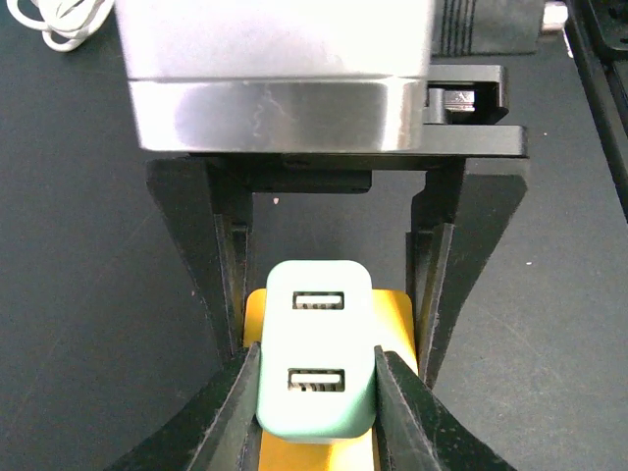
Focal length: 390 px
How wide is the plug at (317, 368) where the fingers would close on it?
2.5 cm.

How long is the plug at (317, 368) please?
4.1 cm.

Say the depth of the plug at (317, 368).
8.4 cm.

